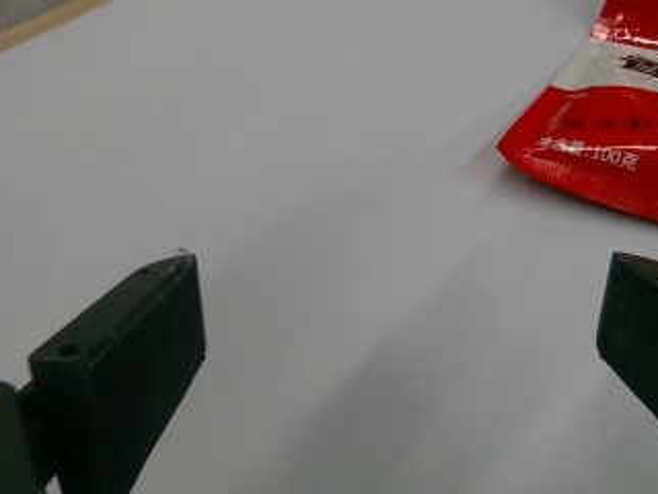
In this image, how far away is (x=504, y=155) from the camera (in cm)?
18.0

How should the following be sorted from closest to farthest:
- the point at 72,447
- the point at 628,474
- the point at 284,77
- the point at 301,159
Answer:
the point at 72,447 → the point at 628,474 → the point at 301,159 → the point at 284,77

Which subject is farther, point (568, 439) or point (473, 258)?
point (473, 258)

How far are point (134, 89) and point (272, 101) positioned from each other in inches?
3.60

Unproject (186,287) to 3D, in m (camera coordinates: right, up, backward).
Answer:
(-0.028, -0.008, -0.088)

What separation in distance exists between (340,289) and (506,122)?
11.6cm

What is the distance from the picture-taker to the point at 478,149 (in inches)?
7.92

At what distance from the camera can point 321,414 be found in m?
0.146

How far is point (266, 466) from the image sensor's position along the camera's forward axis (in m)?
0.140

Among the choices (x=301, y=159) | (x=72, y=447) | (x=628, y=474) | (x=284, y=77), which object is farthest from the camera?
(x=284, y=77)

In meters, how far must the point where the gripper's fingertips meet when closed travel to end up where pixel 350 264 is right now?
0.066

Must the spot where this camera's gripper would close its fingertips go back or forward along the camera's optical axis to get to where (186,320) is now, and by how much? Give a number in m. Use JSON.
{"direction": "back", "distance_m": 0.024}

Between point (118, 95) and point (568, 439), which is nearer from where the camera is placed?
point (568, 439)

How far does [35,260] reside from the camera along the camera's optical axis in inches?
8.05

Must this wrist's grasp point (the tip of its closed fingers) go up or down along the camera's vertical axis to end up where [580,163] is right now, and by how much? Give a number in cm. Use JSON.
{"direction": "up", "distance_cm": 3.9}

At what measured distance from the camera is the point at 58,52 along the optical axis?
1.020 ft

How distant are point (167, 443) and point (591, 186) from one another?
180 mm

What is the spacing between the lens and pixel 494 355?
0.147 metres

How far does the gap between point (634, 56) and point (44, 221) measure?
30.0 cm

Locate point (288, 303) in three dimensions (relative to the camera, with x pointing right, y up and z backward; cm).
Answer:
(-1.5, -2.2, -17.1)

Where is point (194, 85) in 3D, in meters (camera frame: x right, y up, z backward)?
(-0.079, 0.095, -0.264)

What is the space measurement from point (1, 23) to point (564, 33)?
1775 millimetres

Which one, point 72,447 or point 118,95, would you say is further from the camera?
point 118,95

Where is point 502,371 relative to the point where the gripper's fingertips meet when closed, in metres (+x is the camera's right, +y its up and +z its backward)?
(0.041, -0.035, -0.032)

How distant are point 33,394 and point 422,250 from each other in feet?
0.453

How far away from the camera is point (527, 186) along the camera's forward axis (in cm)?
18.5

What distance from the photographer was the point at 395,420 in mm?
141
